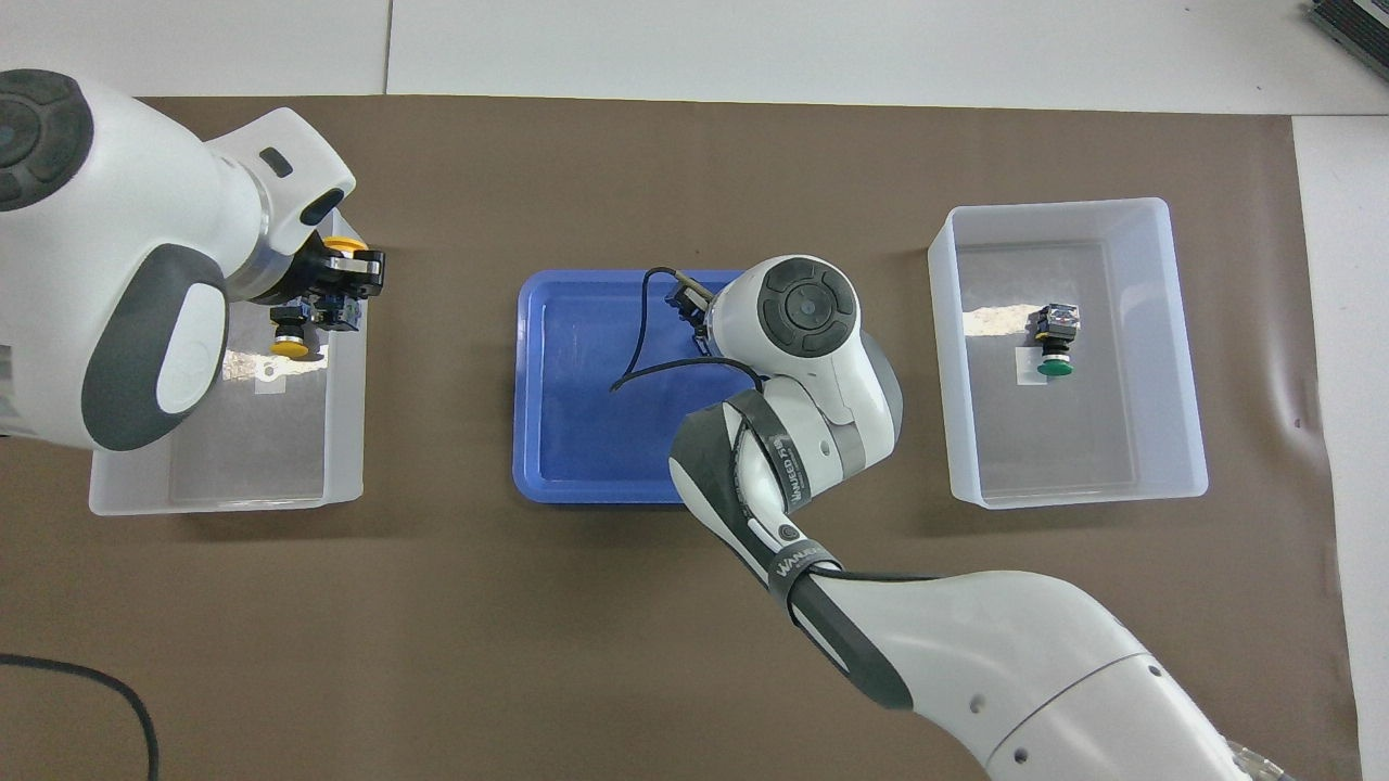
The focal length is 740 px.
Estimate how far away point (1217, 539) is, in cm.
85.7
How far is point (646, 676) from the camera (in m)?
0.840
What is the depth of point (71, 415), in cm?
35.4
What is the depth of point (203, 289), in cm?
39.1
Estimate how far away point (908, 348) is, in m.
0.888
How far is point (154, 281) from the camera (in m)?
0.367
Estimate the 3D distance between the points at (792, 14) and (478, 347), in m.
0.583
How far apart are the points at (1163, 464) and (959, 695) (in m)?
0.595
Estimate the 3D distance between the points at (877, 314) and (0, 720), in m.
1.083
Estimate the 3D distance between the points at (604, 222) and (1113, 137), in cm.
64.4
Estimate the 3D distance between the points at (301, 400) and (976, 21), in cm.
95.9
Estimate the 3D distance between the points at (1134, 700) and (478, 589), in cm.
67.5
